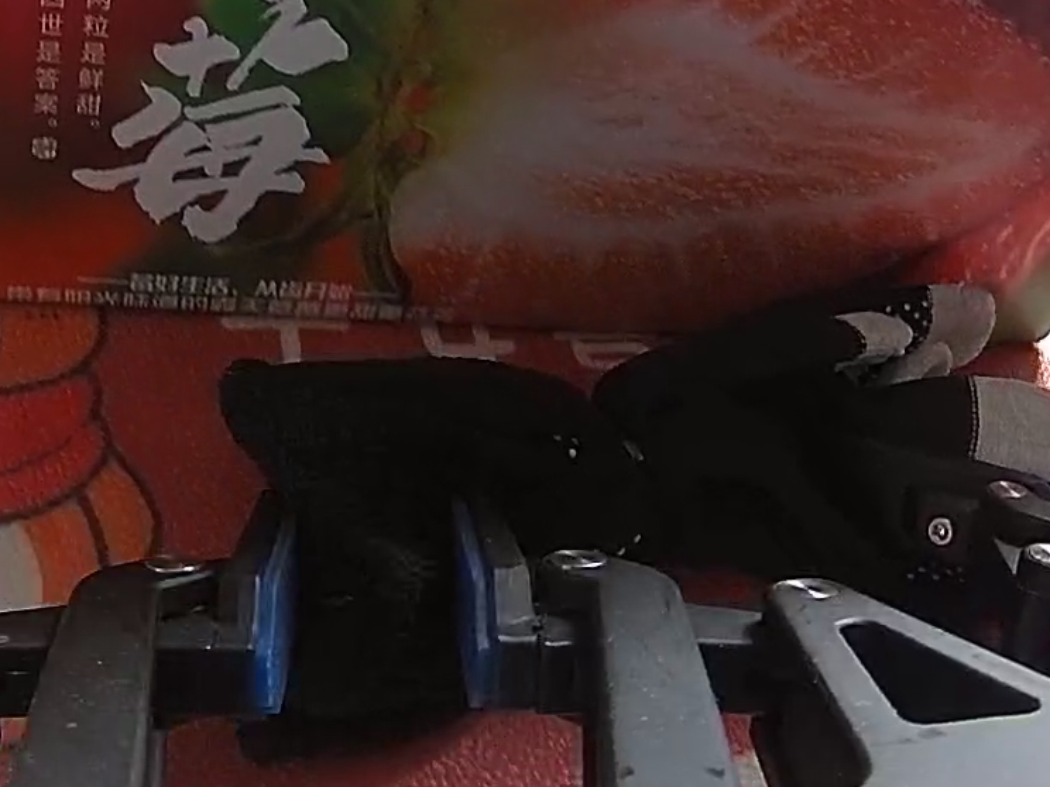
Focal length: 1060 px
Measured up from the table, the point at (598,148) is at 0.052m.
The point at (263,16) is 0.070m above the table.
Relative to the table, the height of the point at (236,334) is 0.000m.
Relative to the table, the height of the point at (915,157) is 0.060m.
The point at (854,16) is 0.088m above the table.
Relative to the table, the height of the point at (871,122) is 0.067m.
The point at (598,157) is 0.050m above the table.
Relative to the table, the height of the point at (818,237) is 0.036m.
